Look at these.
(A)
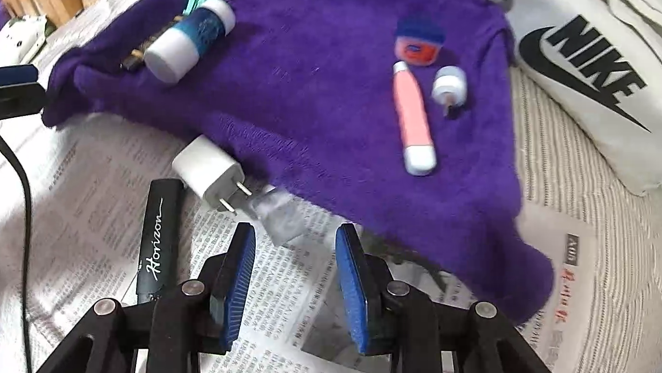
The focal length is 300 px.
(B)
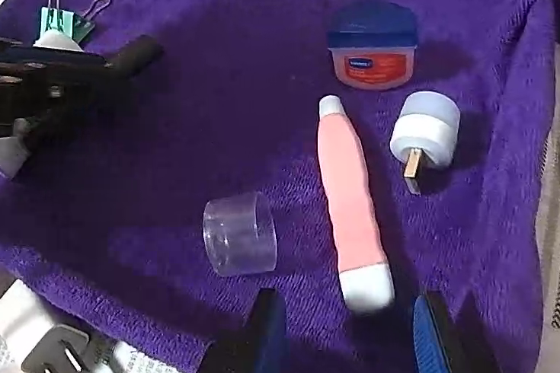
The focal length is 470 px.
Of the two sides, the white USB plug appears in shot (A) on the left.
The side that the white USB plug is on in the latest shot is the right.
